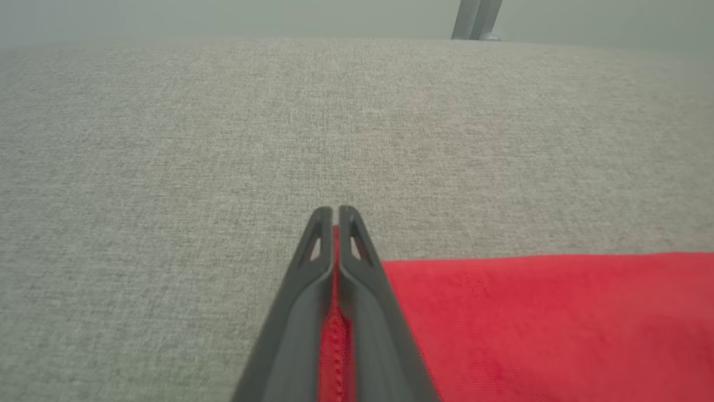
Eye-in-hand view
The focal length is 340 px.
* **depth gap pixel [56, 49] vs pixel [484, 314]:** 118 mm
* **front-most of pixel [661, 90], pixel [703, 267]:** pixel [703, 267]
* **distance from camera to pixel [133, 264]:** 114 mm
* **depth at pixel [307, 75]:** 206 mm
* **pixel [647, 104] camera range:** 201 mm
